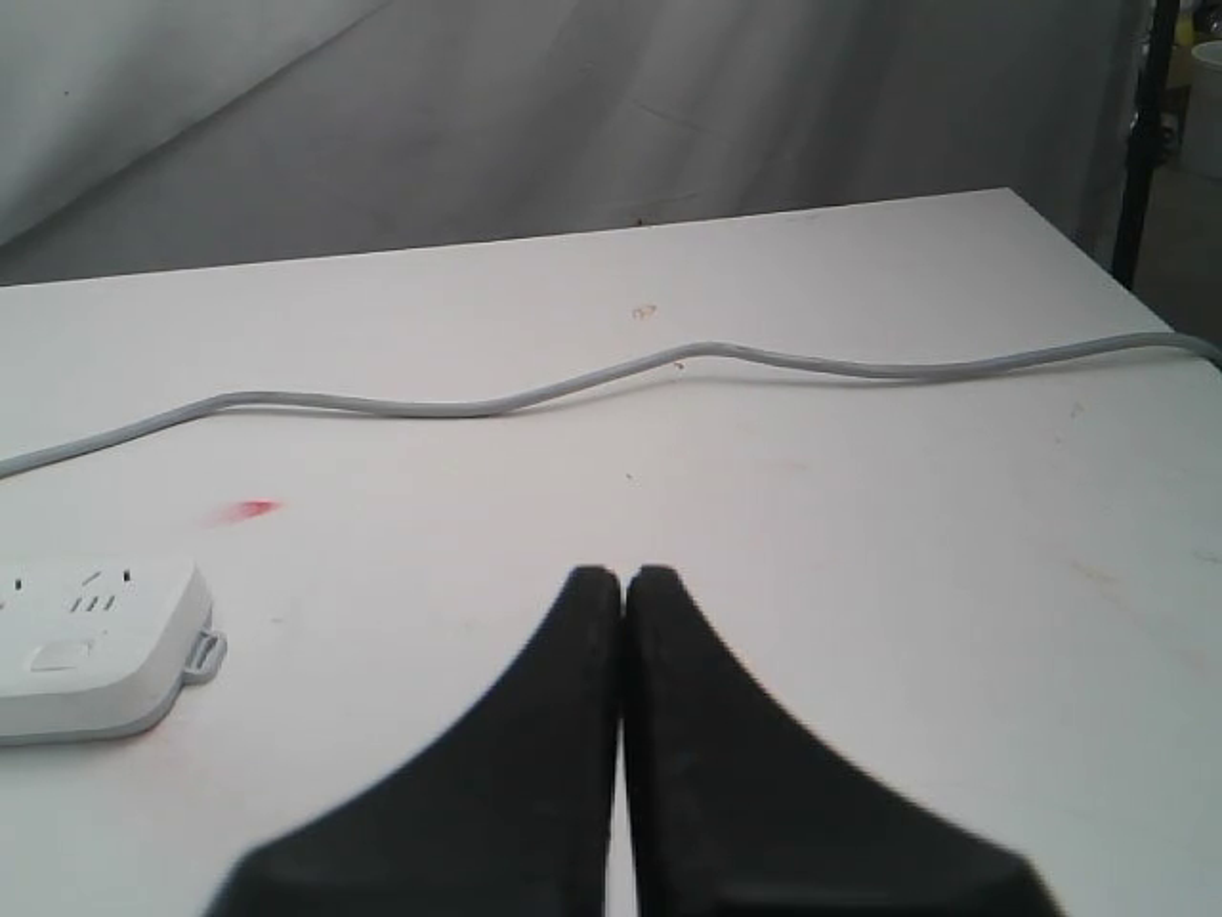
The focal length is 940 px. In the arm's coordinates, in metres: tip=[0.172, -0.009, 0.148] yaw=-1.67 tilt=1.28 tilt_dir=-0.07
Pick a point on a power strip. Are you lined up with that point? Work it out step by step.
Power strip: at (86, 650)
Going straight down, the gripper lands: below the picture
Gap right in the picture ≈ -0.193 m
Gap up in the picture ≈ 0.138 m
Picture right, in the arm's axes = (cos(yaw), sin(yaw)) = (cos(-1.67), sin(-1.67)) = (-0.099, -0.995)
Picture up, in the arm's axes = (-sin(yaw), cos(yaw)) = (0.995, -0.099)
Move = gap right × picture right + gap up × picture up = -0.193 × (-0.099, -0.995) + 0.138 × (0.995, -0.099) = (0.156, 0.178) m
Target = tip + move = (0.172, -0.009) + (0.156, 0.178) = (0.328, 0.169) m
Distance to move = √(0.156² + 0.178²) = 0.237 m
Lined up (within 0.02 m)? 0.237 ≥ 0.02, so no
